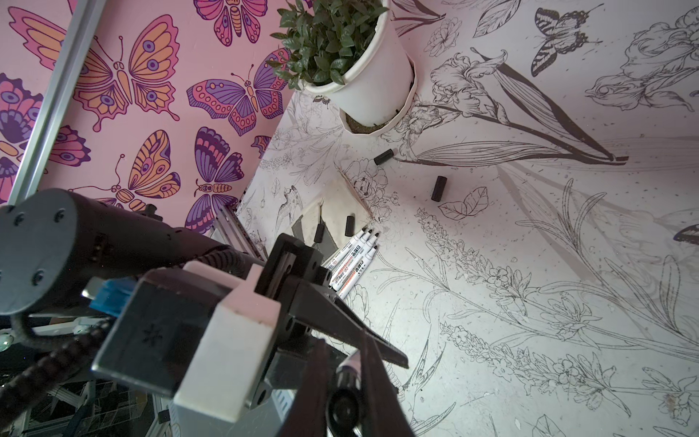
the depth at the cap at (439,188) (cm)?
35.9
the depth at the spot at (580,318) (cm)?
25.3
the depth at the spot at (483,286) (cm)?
31.0
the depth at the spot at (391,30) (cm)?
34.9
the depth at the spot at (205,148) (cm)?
66.9
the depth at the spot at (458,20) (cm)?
41.2
